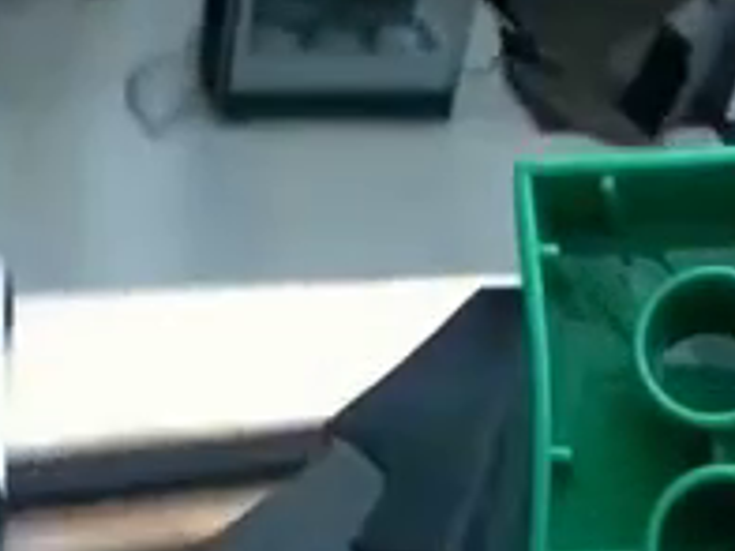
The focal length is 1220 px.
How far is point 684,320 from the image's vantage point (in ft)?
0.31

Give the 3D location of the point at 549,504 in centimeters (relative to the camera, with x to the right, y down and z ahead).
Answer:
(1.4, 1.7, 9.4)

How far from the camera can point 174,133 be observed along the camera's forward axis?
215.8cm

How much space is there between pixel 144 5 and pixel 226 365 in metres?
1.97

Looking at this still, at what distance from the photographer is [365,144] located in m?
2.21

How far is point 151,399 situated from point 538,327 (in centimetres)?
51.4

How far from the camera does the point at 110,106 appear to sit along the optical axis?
2194 mm

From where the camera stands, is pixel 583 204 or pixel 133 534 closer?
pixel 583 204

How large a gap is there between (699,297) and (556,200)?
0.01m

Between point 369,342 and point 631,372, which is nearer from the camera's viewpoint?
point 631,372

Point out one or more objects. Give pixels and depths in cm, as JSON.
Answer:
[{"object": "green block", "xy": [714, 466], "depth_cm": 8.6}]

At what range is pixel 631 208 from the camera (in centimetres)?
9.9

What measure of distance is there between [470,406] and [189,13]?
2467 mm

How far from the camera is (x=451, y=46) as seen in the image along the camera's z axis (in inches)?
89.06

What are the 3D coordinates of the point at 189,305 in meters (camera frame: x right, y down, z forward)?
(-0.085, 0.013, 0.645)

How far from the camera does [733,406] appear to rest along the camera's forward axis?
9.3 cm

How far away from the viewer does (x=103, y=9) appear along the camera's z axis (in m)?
2.44

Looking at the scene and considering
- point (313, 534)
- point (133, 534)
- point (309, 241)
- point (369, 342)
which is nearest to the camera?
point (313, 534)
